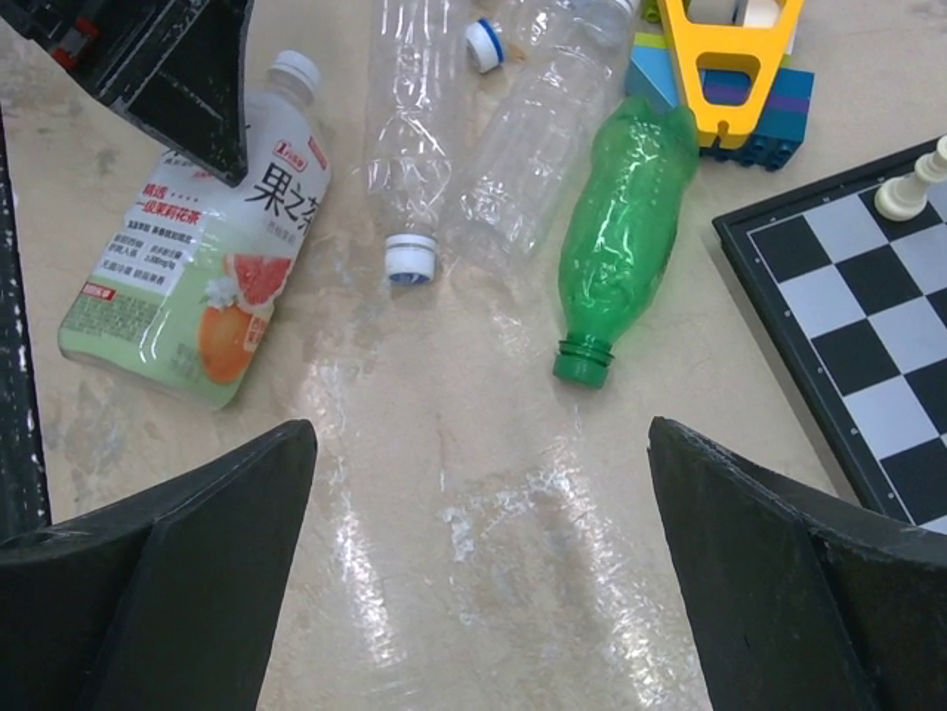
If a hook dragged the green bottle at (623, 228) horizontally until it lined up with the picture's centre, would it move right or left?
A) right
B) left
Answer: B
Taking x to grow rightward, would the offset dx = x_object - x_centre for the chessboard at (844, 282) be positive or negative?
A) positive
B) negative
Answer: A
